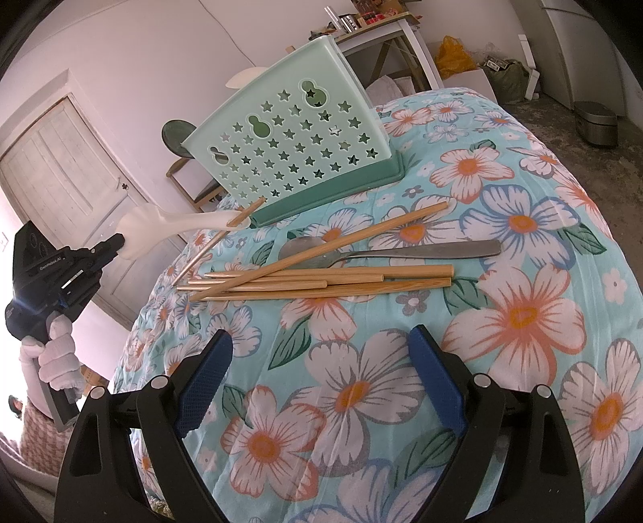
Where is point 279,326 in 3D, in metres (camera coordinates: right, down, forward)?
(-0.026, 0.040, 0.157)

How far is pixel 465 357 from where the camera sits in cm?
8.6

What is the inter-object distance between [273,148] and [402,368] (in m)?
0.205

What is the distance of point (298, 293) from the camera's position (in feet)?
0.546

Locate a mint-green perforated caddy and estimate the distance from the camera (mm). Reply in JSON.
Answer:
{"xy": [297, 136], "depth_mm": 195}

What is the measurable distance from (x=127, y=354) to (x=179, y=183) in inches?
59.88

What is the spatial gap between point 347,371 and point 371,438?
36 millimetres

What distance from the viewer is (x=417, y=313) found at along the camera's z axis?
0.377 ft

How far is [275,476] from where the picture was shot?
8.7 centimetres

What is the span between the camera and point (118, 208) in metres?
1.348

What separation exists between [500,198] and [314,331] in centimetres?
14.3

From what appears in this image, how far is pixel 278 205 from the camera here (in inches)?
10.46

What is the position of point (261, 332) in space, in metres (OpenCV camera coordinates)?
(-0.039, 0.046, 0.162)

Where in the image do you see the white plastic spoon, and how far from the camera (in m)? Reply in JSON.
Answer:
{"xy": [177, 225], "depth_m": 0.203}

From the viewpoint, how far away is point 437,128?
21.5cm

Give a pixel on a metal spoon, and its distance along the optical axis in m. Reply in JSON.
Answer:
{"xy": [386, 251], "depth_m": 0.154}

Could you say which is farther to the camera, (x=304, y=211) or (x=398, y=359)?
(x=304, y=211)

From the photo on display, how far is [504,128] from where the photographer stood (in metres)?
0.166

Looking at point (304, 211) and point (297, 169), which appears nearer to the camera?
point (297, 169)

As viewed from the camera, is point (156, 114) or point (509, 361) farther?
point (156, 114)

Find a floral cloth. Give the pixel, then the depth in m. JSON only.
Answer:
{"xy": [522, 225], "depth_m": 0.102}
